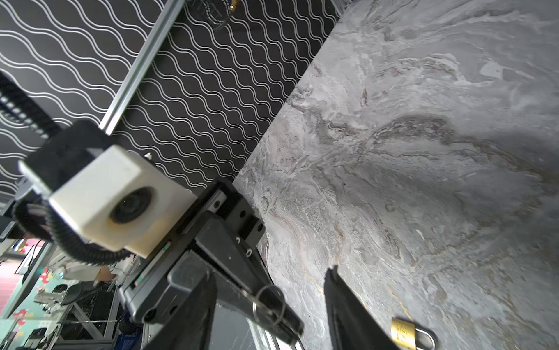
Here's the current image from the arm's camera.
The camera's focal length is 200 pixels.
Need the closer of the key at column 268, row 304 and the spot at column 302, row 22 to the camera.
the key at column 268, row 304
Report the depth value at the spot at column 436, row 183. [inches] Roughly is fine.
approx. 11 inches
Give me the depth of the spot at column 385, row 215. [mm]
approx. 306 millimetres
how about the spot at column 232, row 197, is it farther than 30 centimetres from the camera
no
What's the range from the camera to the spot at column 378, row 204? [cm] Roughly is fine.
approx. 32 centimetres
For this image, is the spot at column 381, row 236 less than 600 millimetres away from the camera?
yes
